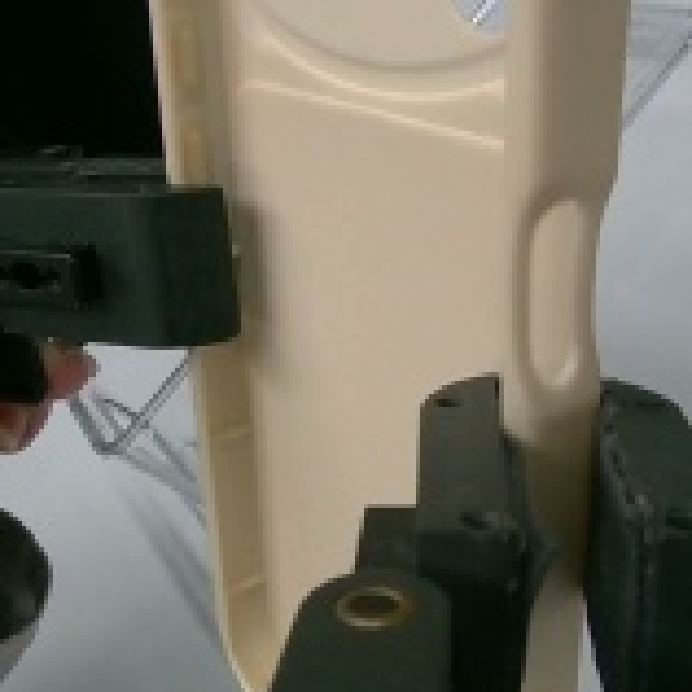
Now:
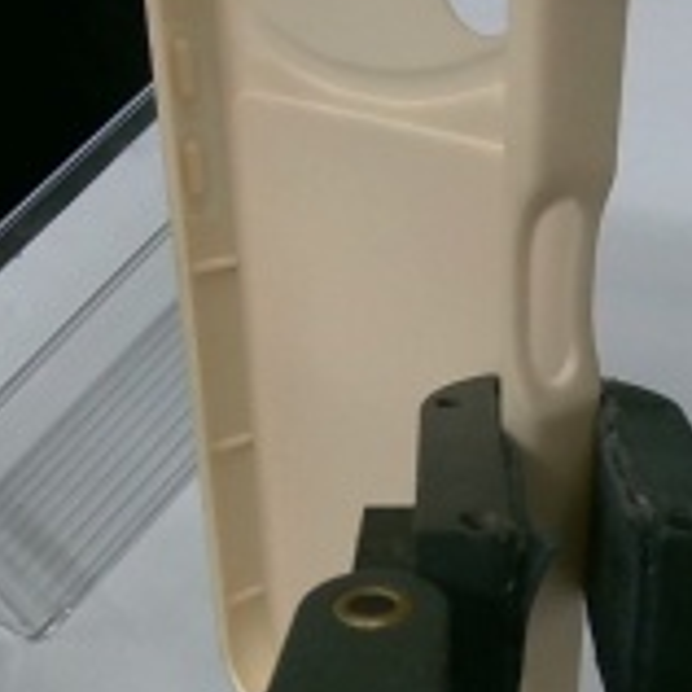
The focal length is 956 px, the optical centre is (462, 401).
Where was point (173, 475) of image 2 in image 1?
hidden
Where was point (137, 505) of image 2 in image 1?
hidden
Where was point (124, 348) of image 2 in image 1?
hidden
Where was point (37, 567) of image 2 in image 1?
hidden
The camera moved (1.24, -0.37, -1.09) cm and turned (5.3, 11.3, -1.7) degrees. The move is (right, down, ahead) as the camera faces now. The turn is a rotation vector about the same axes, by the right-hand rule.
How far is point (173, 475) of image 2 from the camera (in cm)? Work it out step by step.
Same point in image 1: hidden, so can't triangulate
Estimated depth ≈ 34.0 cm
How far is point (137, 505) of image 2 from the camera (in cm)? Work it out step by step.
Same point in image 1: hidden, so can't triangulate
Estimated depth ≈ 33.9 cm
